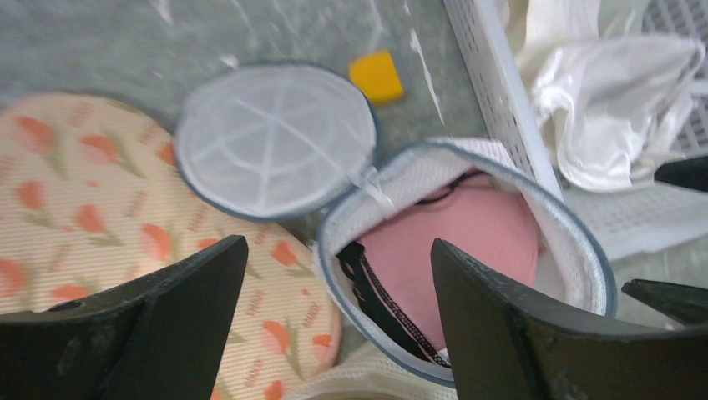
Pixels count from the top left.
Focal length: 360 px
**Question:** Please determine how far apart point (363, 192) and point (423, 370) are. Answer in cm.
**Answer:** 11.6 cm

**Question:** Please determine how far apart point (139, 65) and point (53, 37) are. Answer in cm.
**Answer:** 7.3 cm

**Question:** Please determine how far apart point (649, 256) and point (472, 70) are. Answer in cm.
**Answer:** 26.8 cm

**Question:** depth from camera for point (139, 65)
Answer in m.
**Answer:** 0.313 m

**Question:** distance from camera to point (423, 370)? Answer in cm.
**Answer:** 19.7 cm

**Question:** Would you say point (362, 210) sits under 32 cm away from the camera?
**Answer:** Yes

